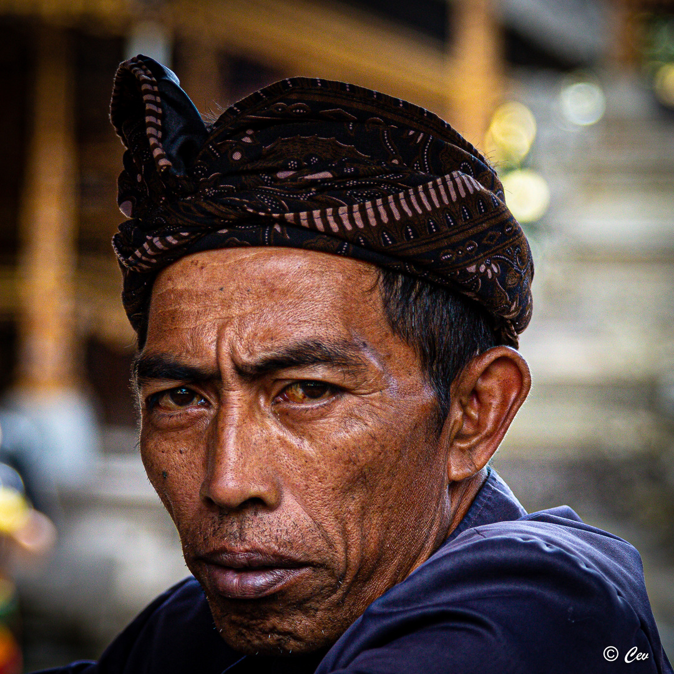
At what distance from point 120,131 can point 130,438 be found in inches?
326

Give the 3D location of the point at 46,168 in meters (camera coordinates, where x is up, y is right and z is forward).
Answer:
(1.77, -3.06, 8.80)

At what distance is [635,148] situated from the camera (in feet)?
29.7

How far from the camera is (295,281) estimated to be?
1.36 m

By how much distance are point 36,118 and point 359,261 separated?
27.6 feet

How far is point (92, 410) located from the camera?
9.40m

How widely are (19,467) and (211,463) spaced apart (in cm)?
611

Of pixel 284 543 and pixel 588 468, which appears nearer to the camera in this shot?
pixel 284 543

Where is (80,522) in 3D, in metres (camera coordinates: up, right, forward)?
(-1.82, -2.52, 8.22)

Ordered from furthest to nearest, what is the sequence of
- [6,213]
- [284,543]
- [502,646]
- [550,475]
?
[6,213], [550,475], [284,543], [502,646]

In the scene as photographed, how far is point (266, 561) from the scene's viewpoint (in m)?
1.30

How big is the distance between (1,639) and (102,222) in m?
5.77

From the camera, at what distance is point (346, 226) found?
53.3 inches

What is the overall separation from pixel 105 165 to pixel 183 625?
8033mm

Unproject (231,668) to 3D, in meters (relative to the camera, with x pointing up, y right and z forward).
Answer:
(-0.63, -0.20, 1.58)

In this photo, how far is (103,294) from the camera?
8977 mm

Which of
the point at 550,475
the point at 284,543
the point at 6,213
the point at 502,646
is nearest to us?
the point at 502,646

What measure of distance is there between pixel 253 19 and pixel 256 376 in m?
7.78

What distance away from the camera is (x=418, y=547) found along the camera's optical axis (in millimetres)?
1444

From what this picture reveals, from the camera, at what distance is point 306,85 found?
1400mm

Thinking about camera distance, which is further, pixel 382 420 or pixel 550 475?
pixel 550 475

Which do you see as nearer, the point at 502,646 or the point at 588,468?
the point at 502,646

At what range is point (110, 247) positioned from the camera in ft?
29.8
